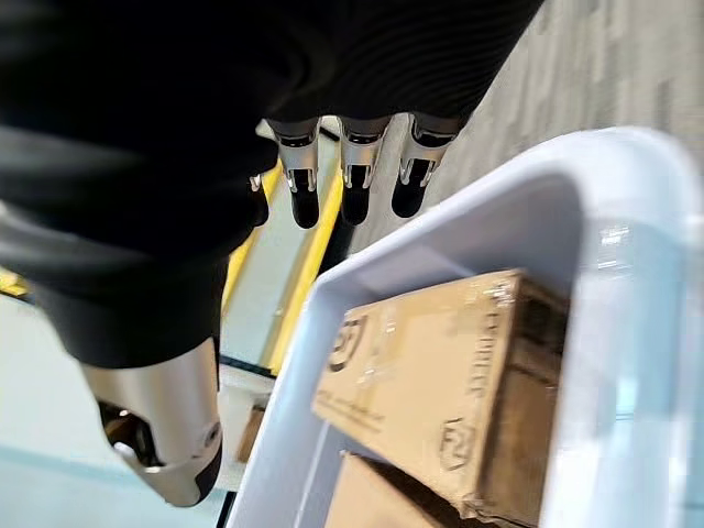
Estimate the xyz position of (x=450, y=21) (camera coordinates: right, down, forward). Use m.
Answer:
(0.021, -0.048, 0.064)

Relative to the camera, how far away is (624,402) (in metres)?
0.084

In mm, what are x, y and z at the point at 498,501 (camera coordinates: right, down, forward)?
(73, 100, 157)

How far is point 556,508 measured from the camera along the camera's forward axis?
0.282 ft

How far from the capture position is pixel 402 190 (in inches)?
6.08

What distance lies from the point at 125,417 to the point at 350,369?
0.244 m

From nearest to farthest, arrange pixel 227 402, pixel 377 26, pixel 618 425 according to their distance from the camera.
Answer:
pixel 377 26 → pixel 618 425 → pixel 227 402

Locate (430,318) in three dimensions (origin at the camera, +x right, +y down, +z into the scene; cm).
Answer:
(6.3, 2.6, 23.2)

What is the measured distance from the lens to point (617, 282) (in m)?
0.095

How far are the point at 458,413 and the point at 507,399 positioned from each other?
2.6 cm

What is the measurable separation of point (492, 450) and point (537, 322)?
0.068 metres

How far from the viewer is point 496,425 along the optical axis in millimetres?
164

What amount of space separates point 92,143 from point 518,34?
3.23 inches

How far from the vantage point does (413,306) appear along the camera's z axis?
0.258m

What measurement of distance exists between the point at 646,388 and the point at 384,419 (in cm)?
17.4

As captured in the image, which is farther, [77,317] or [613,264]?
[613,264]

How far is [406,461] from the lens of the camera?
20.2 cm

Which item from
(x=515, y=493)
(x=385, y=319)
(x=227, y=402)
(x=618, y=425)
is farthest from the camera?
(x=227, y=402)

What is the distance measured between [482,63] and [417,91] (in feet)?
0.047

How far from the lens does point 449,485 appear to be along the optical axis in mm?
168

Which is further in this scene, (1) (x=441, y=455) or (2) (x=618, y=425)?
(1) (x=441, y=455)

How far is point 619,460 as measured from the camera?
8.0cm

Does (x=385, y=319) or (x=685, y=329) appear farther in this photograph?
(x=385, y=319)
